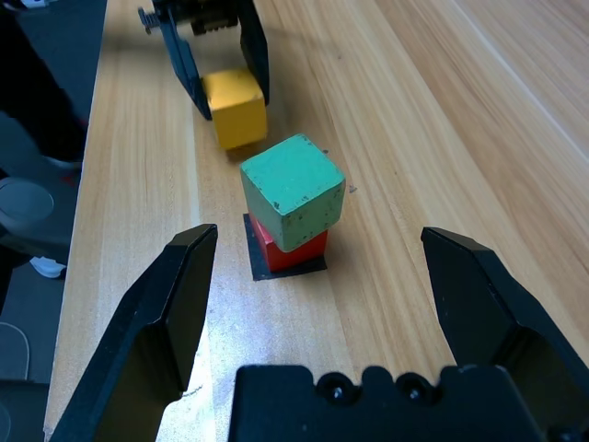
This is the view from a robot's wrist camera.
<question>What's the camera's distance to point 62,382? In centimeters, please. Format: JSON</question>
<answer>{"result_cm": 20.6}</answer>
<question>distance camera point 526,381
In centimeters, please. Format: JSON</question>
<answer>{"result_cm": 8.0}</answer>
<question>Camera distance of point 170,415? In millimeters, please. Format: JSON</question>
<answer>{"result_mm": 199}</answer>
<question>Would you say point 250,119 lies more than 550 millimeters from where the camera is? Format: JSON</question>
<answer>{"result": false}</answer>
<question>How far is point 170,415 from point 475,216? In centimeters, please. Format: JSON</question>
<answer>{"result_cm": 23.7}</answer>
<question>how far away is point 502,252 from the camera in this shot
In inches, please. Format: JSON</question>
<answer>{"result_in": 9.6}</answer>
